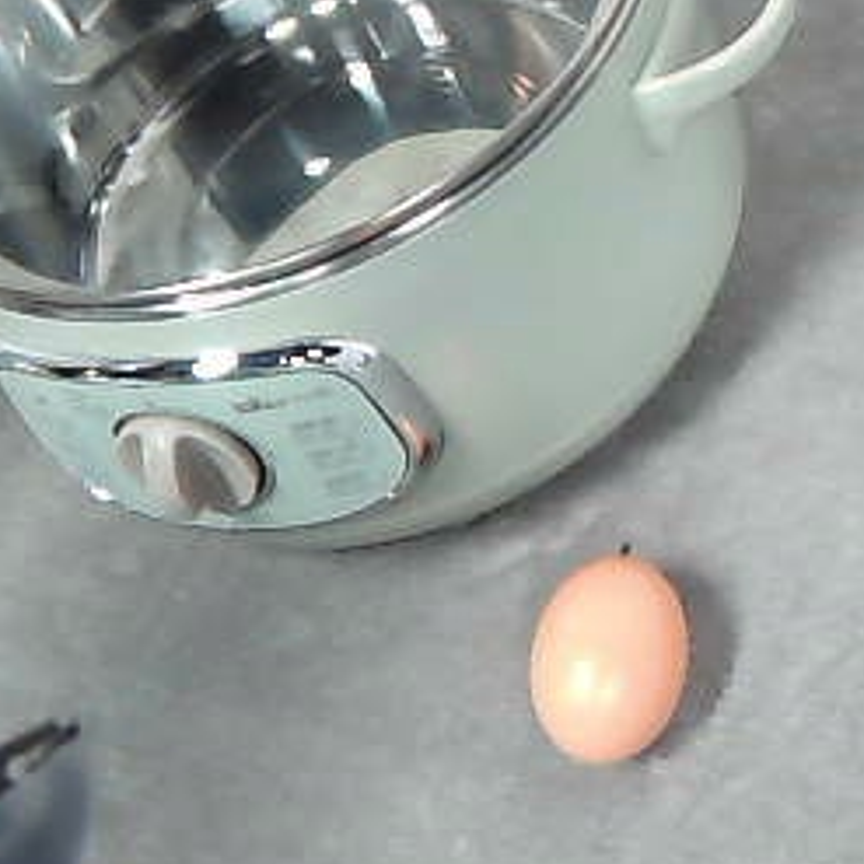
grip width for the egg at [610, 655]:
4.3 centimetres.
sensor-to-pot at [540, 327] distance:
41.5 centimetres.
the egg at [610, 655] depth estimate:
41.3 centimetres.
